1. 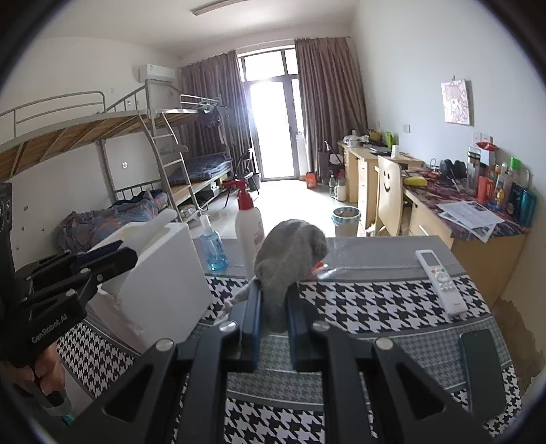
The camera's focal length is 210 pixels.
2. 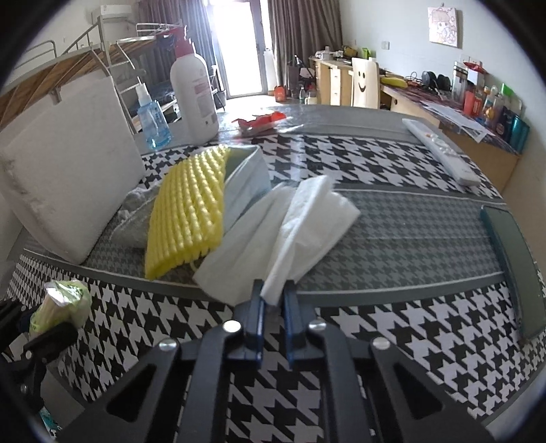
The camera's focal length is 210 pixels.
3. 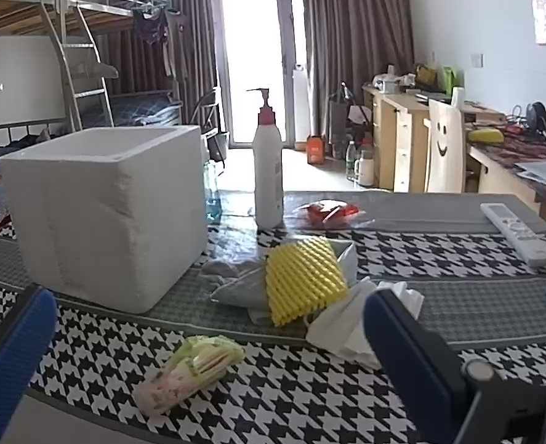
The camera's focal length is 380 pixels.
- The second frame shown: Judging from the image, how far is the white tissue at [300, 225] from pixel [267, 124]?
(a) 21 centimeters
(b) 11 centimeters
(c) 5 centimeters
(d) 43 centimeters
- a
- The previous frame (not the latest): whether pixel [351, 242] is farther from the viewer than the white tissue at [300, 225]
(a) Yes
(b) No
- a
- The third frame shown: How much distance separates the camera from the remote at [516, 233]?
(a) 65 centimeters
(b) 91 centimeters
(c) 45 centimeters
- c
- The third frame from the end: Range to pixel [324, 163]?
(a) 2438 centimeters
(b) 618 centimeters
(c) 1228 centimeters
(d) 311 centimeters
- d
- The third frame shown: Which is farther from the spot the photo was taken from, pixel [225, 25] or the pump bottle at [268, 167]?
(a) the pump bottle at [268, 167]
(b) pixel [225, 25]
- b
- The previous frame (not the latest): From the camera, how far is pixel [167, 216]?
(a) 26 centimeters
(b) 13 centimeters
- b
